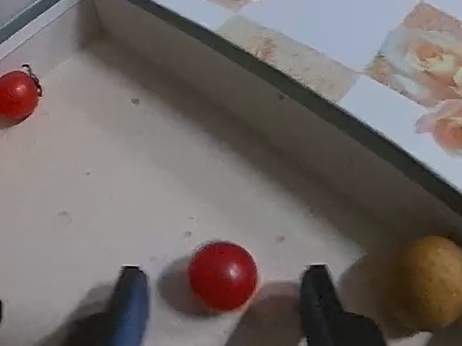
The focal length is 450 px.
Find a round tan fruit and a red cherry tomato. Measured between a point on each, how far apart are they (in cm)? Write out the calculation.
Round tan fruit: pixel (436, 276), depth ≈ 10.4 cm
Red cherry tomato: pixel (222, 273), depth ≈ 11.6 cm
Difference across the image ≈ 5.4 cm
Depth difference = 11.6 − 10.4 = 1.2 cm
Total distance = √(difference across the image² + depth difference²) = √(5.4² + 1.2²) = 5.5 cm
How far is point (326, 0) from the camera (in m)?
0.201
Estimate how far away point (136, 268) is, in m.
0.122
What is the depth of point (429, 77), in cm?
17.1
